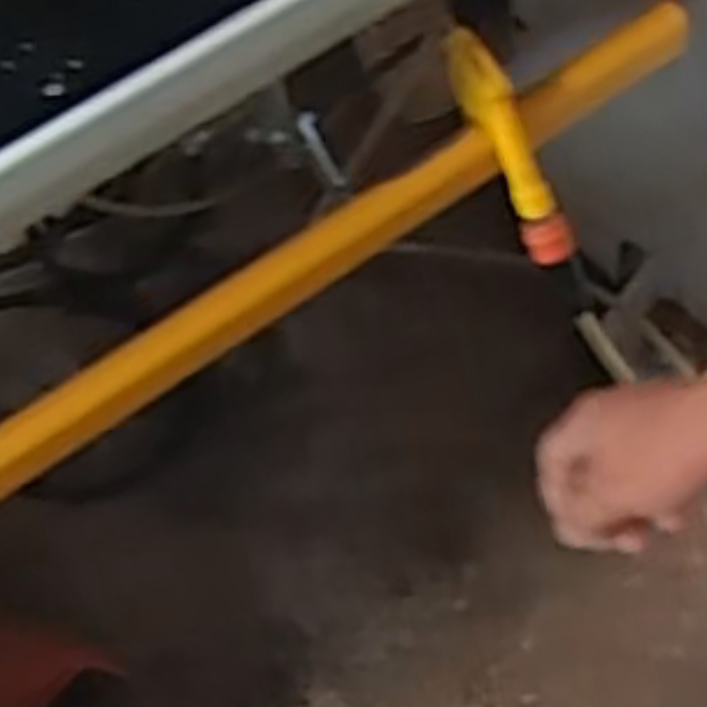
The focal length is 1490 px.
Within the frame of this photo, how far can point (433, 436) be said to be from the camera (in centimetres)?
172.9

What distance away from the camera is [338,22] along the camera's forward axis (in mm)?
814

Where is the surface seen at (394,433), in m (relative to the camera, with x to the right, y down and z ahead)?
(0.049, 0.093, 1.744)

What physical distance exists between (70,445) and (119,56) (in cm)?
25.2

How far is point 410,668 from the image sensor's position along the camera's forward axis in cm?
156.6

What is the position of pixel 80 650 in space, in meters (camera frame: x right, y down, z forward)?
(-0.265, 0.290, 1.495)

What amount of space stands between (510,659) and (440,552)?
0.456 feet

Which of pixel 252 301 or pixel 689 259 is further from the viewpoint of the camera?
pixel 689 259

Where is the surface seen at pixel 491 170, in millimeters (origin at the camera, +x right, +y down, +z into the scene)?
(90, -118, 962)

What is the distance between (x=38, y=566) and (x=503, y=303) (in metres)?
0.61

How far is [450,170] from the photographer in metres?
0.94

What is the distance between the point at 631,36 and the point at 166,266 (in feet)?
3.31

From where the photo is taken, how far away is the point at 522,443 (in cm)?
171.9

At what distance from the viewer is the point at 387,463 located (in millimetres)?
1705

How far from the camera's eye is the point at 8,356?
1.83m

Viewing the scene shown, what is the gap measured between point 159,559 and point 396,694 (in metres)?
0.29

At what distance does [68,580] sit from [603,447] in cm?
96.3

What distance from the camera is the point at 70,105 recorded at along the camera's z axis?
0.73 meters

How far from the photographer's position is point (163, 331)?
889 mm
